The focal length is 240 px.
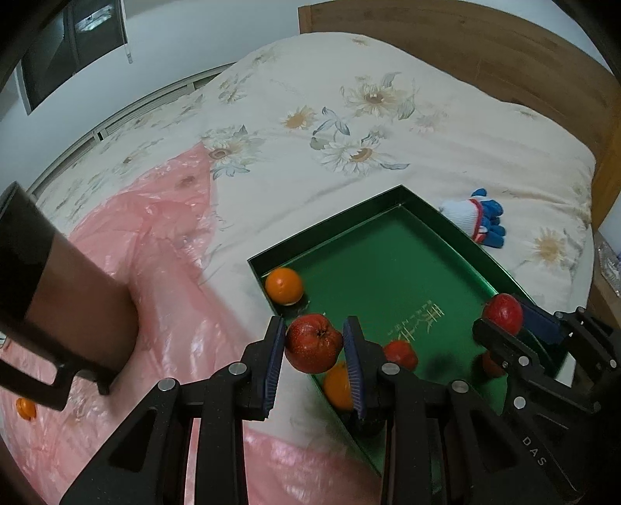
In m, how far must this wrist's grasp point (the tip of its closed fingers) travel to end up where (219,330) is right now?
0.092

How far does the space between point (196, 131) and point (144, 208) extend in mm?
373

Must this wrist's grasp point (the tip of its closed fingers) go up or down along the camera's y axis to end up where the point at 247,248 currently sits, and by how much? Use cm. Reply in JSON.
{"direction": "up", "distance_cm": 5.1}

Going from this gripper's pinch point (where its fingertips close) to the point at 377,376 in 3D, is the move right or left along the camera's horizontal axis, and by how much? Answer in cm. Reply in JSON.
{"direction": "right", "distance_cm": 2.4}

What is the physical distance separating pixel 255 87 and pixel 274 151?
0.371 metres

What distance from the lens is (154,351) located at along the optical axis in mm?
207

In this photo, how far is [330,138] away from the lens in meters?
0.425

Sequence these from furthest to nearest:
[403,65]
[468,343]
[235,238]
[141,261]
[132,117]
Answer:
[132,117], [403,65], [235,238], [141,261], [468,343]

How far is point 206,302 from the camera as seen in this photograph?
0.650 ft

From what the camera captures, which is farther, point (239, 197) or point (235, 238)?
point (239, 197)

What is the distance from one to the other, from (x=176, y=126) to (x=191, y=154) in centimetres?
38.0

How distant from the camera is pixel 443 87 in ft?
1.340

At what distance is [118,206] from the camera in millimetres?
363

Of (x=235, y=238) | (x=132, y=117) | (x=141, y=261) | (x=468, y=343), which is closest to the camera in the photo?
(x=468, y=343)

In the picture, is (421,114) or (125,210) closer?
(125,210)

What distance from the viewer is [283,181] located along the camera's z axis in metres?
0.360

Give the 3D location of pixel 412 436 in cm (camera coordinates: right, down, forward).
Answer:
(2.7, 4.7, 4.7)

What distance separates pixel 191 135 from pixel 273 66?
1.147 ft

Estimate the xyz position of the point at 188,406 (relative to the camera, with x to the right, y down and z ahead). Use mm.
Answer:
(-43, 50, 63)

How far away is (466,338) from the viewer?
7.47 inches

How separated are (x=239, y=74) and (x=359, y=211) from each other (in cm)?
82.7

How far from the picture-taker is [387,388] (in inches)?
2.81

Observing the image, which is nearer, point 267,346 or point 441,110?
point 267,346

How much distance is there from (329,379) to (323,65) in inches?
28.58

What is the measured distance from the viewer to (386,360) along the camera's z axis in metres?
0.085

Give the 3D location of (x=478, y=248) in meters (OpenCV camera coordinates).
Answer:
(0.184, -0.015, 0.216)

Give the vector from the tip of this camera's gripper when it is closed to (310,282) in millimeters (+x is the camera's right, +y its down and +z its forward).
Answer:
(-1, -12, 125)
